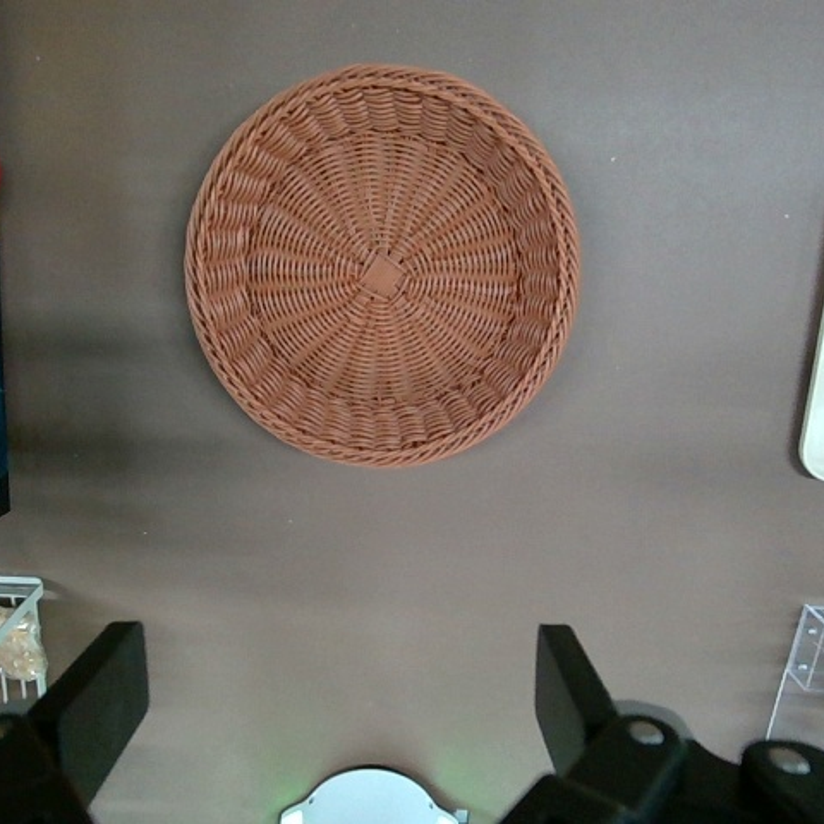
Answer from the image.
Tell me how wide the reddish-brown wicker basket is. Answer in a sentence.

The real-world width of the reddish-brown wicker basket is close to 290 millimeters.

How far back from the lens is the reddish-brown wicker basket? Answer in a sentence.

The image puts the reddish-brown wicker basket at a depth of 527 millimeters.

